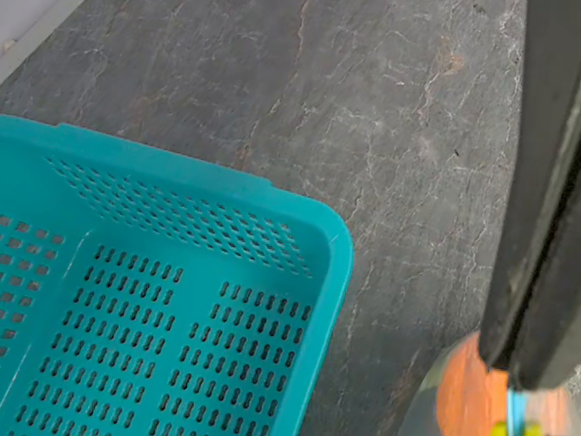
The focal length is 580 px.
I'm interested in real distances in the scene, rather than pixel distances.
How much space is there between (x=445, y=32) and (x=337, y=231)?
0.223m

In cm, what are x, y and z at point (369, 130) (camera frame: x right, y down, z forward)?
(6.3, -6.5, 47.7)

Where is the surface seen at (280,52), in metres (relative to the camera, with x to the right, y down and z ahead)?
(-0.006, -0.131, 0.521)

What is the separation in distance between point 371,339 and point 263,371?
0.075m

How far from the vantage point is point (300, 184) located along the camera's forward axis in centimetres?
48.3

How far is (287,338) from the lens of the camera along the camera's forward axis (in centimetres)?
45.8

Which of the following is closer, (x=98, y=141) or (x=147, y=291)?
(x=98, y=141)

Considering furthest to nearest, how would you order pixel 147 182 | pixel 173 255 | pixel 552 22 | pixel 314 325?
pixel 173 255, pixel 147 182, pixel 314 325, pixel 552 22

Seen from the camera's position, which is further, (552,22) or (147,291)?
(147,291)

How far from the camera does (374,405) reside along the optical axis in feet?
1.390

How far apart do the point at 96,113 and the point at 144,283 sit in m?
0.145

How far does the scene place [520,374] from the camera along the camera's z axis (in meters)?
0.088

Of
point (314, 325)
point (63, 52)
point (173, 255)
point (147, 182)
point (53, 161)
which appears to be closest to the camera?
point (314, 325)

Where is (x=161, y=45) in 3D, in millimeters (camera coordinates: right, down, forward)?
(-101, -139, 557)

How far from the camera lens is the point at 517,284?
0.087 m

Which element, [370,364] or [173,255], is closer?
[370,364]

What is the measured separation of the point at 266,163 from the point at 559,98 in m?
0.423

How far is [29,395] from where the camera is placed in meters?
0.501

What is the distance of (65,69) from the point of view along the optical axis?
0.577m

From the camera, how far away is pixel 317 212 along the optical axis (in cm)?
35.8

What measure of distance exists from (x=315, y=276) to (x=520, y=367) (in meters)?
0.346

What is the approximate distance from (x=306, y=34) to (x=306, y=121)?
0.077 meters

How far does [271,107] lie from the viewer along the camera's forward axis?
50.8 cm
